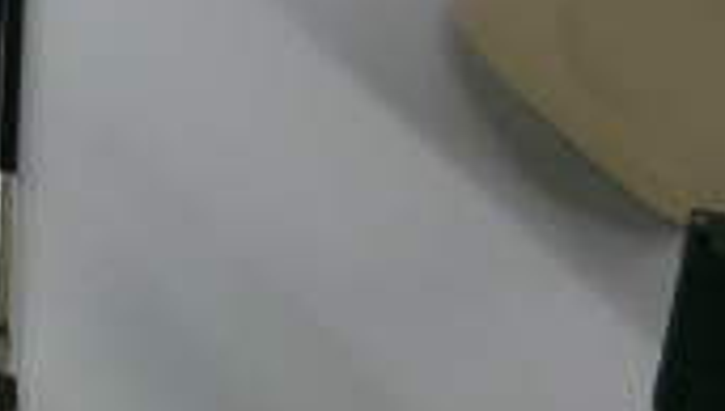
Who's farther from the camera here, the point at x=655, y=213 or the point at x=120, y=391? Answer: point at x=655, y=213
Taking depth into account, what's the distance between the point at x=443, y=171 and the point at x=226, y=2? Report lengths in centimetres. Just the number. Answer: 6.2
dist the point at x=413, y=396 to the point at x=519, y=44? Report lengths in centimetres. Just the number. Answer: 7.5
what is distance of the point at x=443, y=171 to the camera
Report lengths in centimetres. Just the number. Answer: 20.7
